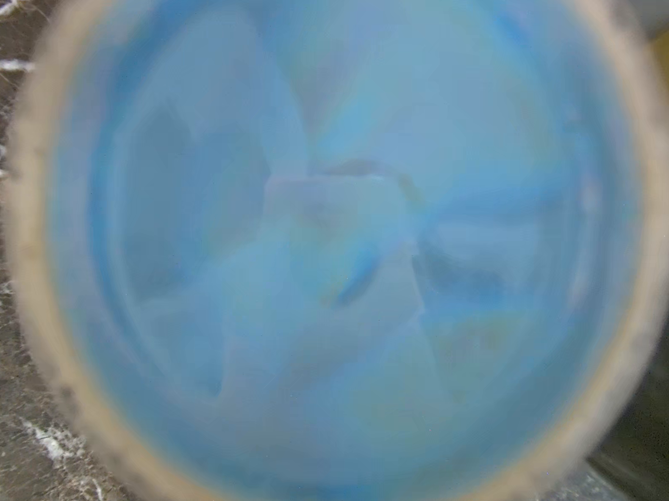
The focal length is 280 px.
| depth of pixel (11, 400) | 0.150 m. |
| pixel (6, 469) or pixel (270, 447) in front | Pixel (270, 447). |
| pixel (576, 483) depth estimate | 0.149 m. |
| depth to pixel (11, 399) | 0.150 m. |
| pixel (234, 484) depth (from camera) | 0.060 m. |
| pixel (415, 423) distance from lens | 0.134 m. |
